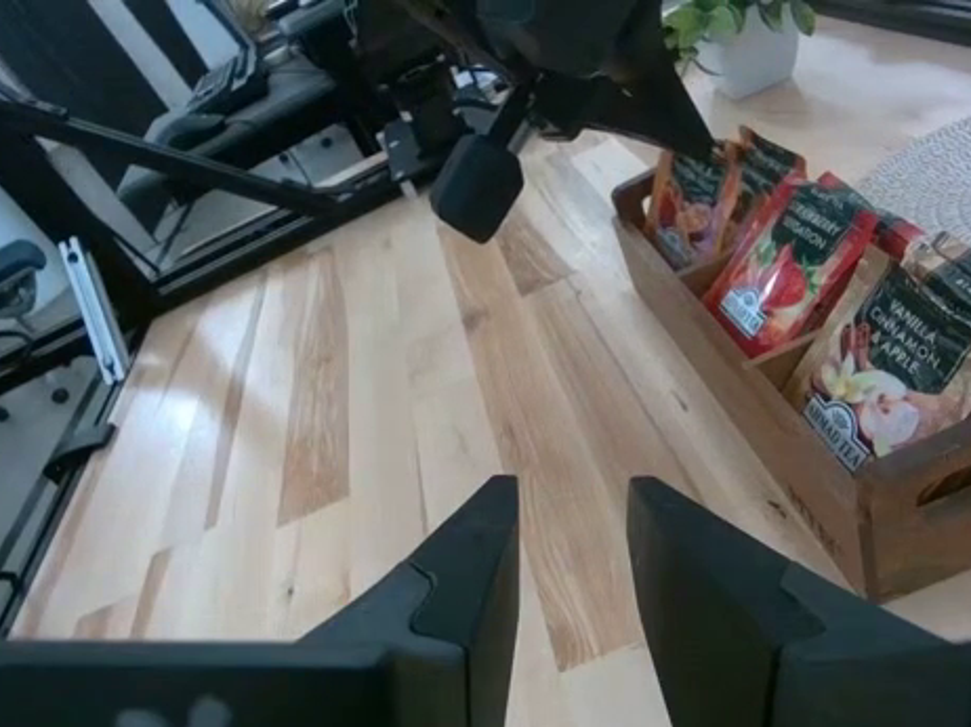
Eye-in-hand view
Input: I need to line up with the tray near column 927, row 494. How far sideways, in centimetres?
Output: Right by 11.6 centimetres
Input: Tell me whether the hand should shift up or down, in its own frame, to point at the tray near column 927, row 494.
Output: Down
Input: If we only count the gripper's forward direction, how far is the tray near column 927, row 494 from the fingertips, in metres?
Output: 0.085 metres
